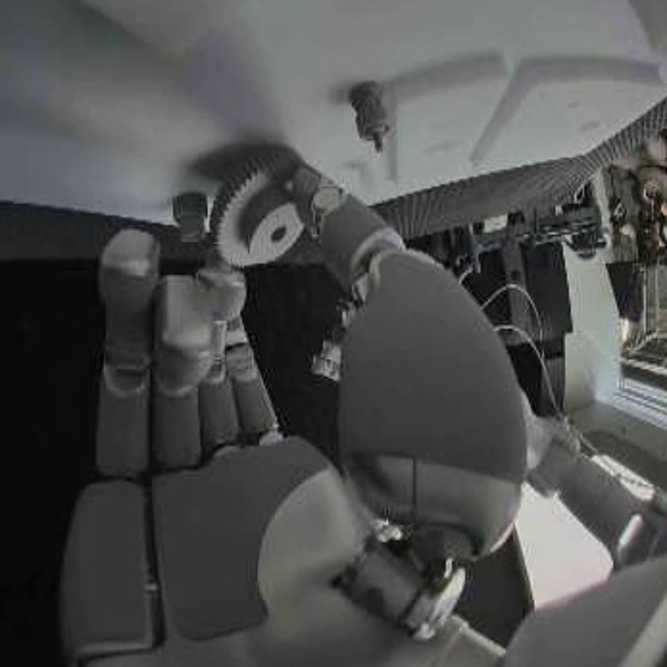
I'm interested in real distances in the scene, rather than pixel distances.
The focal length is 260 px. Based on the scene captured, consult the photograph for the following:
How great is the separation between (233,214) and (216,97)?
0.179ft

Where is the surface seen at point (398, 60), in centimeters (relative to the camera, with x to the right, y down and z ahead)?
(2.7, -7.4, 6.9)

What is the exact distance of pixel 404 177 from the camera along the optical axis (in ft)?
0.580

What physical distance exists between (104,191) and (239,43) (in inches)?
3.74

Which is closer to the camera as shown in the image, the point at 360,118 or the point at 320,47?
the point at 320,47

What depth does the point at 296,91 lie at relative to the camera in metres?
0.076

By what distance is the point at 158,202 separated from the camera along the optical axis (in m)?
0.118

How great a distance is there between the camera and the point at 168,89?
0.053m

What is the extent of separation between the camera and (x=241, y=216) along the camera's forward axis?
12.2 cm

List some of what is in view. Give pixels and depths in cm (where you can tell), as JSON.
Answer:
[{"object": "board", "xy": [212, 4]}, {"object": "gear", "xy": [262, 222], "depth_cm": 12.7}, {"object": "small upright peg", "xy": [373, 114], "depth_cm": 8.0}]

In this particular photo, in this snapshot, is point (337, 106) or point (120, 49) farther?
point (337, 106)

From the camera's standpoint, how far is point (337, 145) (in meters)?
0.120

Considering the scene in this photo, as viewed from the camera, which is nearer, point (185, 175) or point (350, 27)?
point (350, 27)

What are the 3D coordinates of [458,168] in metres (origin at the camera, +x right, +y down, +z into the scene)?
(0.103, -0.099, 0.178)

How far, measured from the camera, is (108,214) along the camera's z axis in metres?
0.105

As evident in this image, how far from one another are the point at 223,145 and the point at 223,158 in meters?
0.011

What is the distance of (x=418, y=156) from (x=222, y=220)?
11.8 centimetres

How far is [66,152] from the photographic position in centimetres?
5.1
